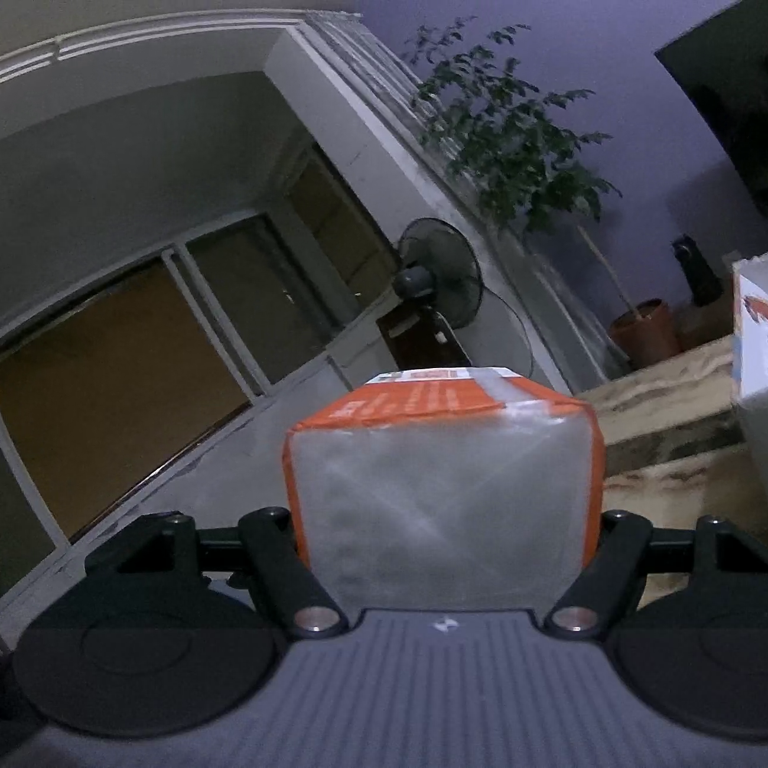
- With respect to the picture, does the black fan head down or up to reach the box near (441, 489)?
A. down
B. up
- A
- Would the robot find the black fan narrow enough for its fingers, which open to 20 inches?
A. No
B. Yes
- B
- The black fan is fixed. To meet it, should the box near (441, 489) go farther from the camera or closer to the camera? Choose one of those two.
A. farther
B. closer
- A
